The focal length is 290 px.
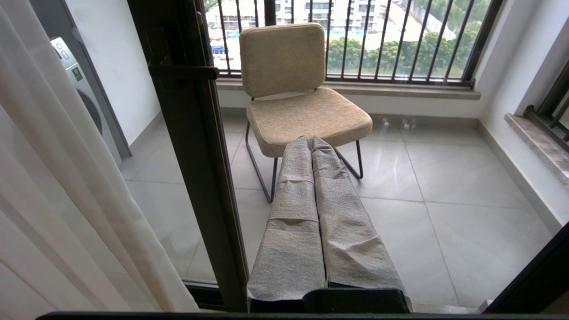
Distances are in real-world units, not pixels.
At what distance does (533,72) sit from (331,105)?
3.365ft

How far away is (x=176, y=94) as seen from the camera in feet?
1.663

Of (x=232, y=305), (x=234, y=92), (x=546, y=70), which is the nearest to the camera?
(x=232, y=305)

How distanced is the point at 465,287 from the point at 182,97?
1.302 metres

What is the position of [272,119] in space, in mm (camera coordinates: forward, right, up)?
(1481, -75, 243)

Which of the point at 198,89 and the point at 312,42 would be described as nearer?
the point at 198,89

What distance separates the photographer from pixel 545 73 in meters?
1.448

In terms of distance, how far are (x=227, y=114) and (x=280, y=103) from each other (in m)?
0.676

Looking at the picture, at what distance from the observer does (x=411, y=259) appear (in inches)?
51.29

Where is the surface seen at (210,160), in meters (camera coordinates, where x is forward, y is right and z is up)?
(0.601, -0.158, 0.015)

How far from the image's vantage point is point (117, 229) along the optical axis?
0.472 m

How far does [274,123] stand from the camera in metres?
1.450

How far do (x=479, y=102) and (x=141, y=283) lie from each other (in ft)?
6.874

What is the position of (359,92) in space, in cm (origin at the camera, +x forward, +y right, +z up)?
(194.2, 47.9, 50.4)

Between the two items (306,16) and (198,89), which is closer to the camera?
(198,89)

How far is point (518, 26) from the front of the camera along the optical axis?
1.580 m

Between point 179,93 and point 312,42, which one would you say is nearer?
point 179,93

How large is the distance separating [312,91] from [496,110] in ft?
3.643

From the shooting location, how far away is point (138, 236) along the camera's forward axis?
50.6 centimetres

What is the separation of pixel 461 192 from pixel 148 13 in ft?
5.407

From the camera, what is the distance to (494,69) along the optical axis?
1.732 meters

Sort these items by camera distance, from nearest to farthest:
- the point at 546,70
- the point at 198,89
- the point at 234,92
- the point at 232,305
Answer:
the point at 198,89 < the point at 232,305 < the point at 546,70 < the point at 234,92

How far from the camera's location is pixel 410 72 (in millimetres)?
1921
